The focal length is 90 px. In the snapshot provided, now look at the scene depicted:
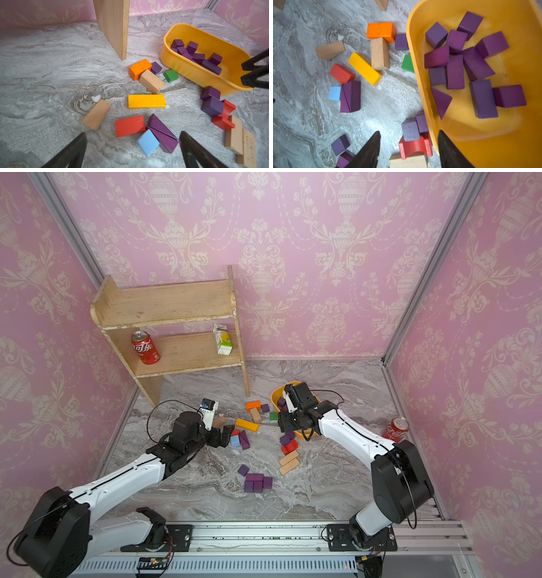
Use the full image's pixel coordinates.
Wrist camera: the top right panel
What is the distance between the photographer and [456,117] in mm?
180

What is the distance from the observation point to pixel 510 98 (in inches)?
5.57

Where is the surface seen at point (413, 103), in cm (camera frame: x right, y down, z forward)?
(1.3, 4.2, 20.4)

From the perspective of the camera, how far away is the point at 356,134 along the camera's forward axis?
0.747 ft

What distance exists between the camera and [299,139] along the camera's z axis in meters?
0.26

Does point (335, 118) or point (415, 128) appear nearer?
point (415, 128)

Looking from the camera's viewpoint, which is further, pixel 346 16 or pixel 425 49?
pixel 346 16

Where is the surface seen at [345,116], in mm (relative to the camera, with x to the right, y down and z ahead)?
(-157, 80, 238)

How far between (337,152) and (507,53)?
38.9 centimetres

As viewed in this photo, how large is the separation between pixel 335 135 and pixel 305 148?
105 mm

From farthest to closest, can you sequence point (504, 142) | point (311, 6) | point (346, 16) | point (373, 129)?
point (311, 6) → point (346, 16) → point (373, 129) → point (504, 142)

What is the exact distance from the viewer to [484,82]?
162 millimetres

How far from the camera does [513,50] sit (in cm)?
14.9

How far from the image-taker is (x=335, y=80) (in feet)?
0.83

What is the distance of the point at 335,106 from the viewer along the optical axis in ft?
0.81

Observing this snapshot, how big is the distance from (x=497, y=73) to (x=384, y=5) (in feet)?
0.90

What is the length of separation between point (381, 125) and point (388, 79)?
9.9 centimetres
